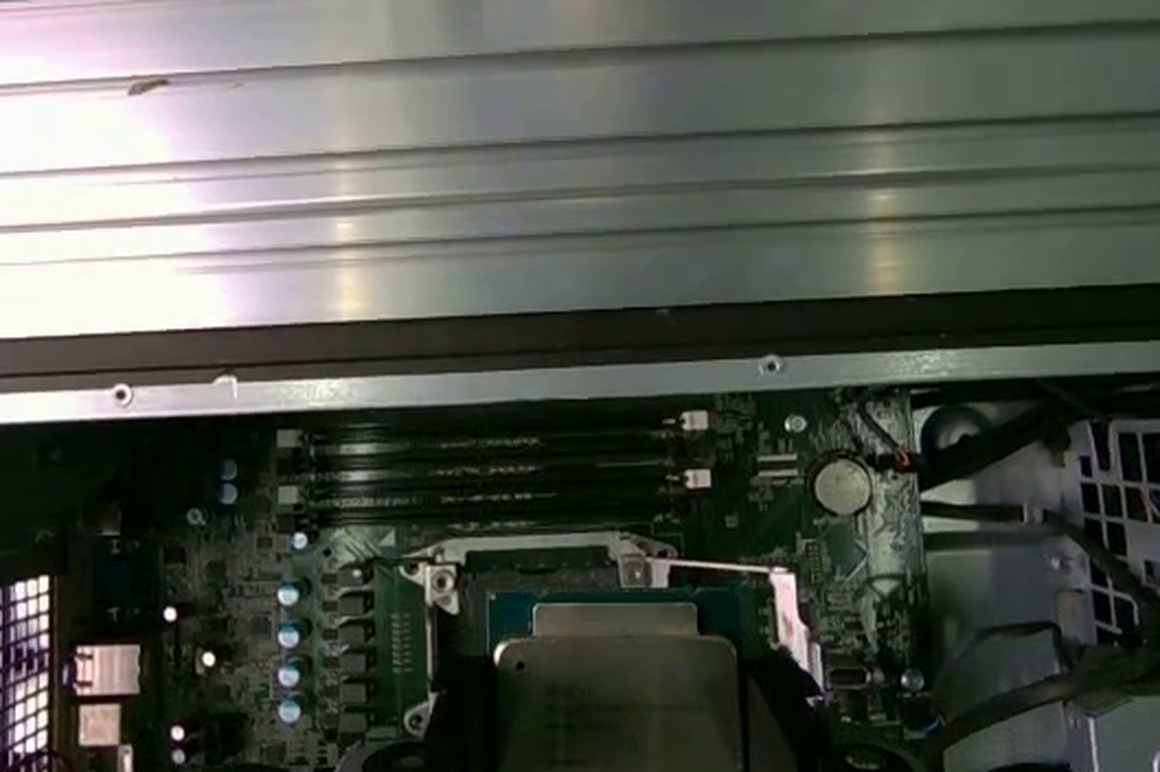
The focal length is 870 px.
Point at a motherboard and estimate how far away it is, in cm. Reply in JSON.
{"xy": [316, 597], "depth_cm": 32.4}
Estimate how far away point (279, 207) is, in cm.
37.3
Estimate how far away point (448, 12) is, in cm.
37.8
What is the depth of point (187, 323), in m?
0.369
